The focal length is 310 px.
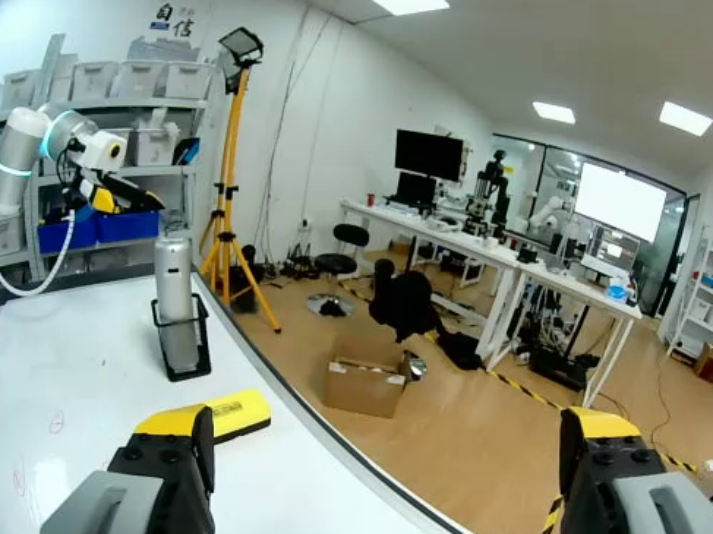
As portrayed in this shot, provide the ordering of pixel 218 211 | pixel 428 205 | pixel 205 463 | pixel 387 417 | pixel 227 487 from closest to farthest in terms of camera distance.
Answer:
pixel 205 463 → pixel 227 487 → pixel 387 417 → pixel 218 211 → pixel 428 205

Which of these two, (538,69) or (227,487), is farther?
(538,69)

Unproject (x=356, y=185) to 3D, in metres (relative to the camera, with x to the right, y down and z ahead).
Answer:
(-0.010, -0.931, 3.429)

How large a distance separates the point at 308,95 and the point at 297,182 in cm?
87.0

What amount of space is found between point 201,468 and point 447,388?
5.791 ft

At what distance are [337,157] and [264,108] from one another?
3.234ft

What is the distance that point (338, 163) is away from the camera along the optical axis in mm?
3174

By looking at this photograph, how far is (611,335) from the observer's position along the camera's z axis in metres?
1.49

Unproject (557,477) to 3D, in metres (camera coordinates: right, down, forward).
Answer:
(0.905, 0.981, 0.951)

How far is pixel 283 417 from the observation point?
0.36 m

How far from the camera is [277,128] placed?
256.6cm

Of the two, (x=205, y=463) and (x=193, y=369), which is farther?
(x=193, y=369)

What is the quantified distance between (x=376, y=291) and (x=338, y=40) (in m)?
2.67

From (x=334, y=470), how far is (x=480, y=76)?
173.60 inches

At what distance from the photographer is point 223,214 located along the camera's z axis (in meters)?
2.07

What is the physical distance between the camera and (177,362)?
36.4cm

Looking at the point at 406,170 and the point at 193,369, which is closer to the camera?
the point at 193,369

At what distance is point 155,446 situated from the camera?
0.06 meters

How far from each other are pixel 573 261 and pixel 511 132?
14.401ft

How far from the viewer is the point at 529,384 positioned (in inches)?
66.63

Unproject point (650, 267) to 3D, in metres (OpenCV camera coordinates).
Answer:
(5.152, -0.069, 3.589)

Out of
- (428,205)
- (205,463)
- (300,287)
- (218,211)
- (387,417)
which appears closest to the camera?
(205,463)

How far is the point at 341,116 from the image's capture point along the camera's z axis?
2.97 meters
